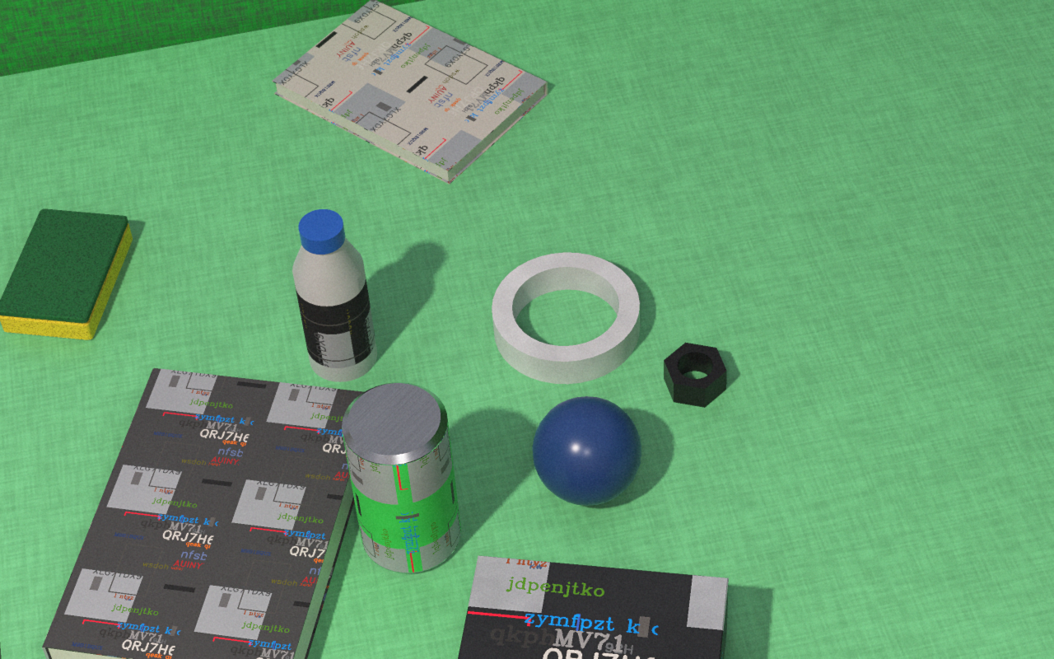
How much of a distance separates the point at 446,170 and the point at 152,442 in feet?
1.087

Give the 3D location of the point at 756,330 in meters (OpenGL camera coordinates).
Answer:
(0.163, -0.001, -1.529)

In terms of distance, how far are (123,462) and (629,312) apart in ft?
1.196

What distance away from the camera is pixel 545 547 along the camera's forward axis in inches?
55.58

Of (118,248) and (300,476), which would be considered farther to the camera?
(118,248)

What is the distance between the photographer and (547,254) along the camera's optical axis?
1556 mm

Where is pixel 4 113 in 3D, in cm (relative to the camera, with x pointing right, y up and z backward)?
(-41.9, 17.3, -172.5)

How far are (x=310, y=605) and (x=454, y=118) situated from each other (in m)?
0.471

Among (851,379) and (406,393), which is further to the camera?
(851,379)

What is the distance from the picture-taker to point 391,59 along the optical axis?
5.654 feet

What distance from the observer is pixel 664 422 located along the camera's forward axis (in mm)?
1478

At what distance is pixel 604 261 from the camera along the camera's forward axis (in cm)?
154.9

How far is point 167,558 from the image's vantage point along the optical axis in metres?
1.384

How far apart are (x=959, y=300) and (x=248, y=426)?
0.513m

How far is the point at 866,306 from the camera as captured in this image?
5.052ft

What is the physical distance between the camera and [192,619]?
1.351m

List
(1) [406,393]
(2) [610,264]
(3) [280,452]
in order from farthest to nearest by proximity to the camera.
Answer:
(2) [610,264] > (3) [280,452] > (1) [406,393]
